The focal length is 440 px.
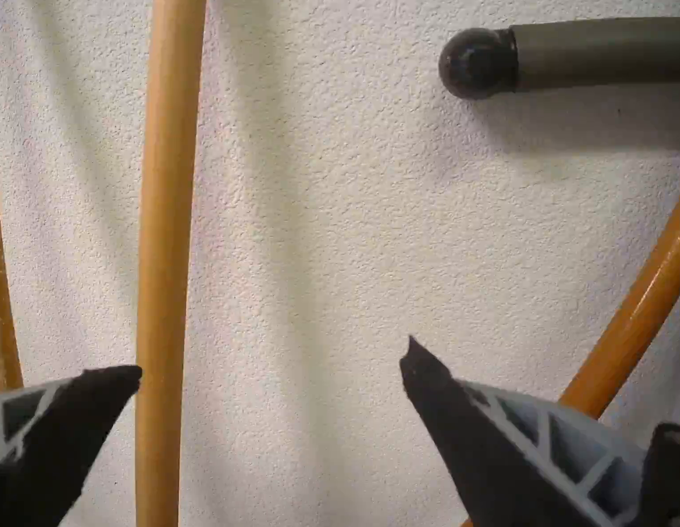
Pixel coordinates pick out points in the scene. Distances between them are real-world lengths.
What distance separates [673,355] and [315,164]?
290mm

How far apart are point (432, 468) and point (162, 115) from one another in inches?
13.86

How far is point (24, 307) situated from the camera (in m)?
0.39

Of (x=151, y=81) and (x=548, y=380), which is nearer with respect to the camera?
(x=151, y=81)

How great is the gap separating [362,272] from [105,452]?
385 millimetres

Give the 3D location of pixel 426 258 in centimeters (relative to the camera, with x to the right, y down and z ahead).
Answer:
(6.0, -0.3, 30.7)

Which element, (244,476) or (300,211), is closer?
(300,211)

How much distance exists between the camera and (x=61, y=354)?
408mm

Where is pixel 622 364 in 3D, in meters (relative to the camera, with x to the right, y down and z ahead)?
(0.140, 0.050, 0.214)

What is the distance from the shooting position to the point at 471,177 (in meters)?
0.28

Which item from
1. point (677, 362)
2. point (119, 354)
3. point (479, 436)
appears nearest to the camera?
point (479, 436)

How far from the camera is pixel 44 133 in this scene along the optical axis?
311 millimetres

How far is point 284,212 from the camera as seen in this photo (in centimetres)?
30.9

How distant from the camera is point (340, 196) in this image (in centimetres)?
29.9

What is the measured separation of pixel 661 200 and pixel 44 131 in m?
0.45

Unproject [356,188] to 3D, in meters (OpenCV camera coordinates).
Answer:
(0.012, -0.051, 0.295)

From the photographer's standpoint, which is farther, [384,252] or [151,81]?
[384,252]

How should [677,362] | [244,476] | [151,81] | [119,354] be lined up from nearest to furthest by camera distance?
[151,81] → [677,362] → [119,354] → [244,476]

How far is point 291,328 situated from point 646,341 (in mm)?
233

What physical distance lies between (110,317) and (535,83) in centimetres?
37.6

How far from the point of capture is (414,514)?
0.41 m

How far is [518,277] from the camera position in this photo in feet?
0.99

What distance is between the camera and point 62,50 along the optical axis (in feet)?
0.93
